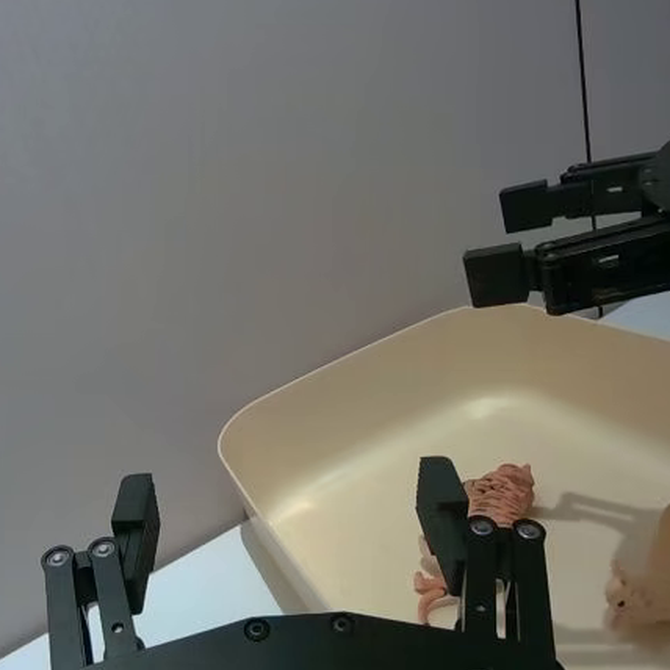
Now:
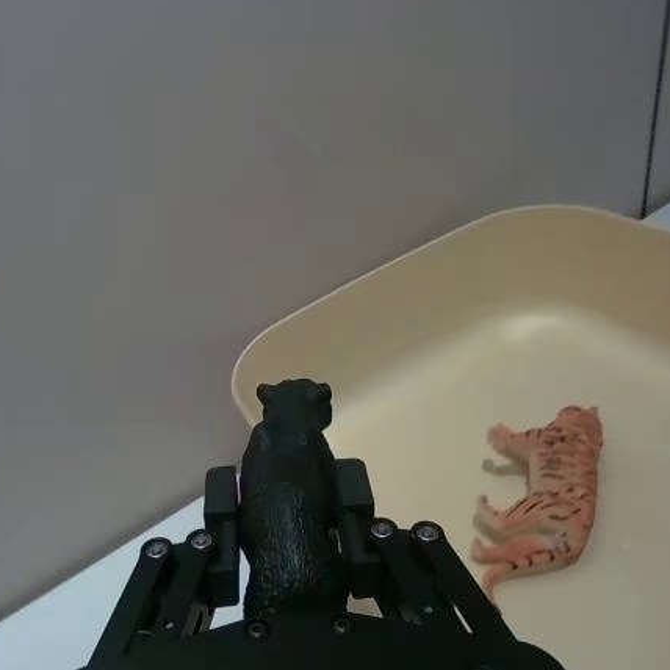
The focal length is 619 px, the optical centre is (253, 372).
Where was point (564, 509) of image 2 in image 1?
hidden
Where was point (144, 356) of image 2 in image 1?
[148, 416]
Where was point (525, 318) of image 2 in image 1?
[482, 397]
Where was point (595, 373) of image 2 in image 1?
[540, 440]
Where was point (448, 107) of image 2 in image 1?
[394, 226]
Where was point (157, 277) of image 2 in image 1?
[158, 353]
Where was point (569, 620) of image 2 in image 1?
hidden
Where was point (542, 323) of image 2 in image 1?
[498, 401]
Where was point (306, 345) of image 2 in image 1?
[281, 411]
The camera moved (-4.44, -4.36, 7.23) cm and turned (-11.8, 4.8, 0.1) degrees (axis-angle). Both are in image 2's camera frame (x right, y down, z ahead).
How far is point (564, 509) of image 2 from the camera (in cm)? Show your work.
In image 1: hidden, so can't triangulate
Depth by eye: about 28.7 cm
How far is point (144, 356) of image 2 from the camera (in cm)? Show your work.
In image 1: (148, 416)
Lens distortion: small
Without the rotation = (148, 416) rotated by (11.8, -4.8, -0.1) degrees = (93, 288)
Shift in y = 288 - 356 = -68 px
Pixels from centre = 288 - 372 = -84 px
Depth = (focal length * move down - pixels from centre * move ahead) / shift = (619 * (-4.36) - (-84) * 7.23) / (-68) = (-2698.84 - (-607.32)) / (-68) = -2091.52 / (-68) = 30.8 cm
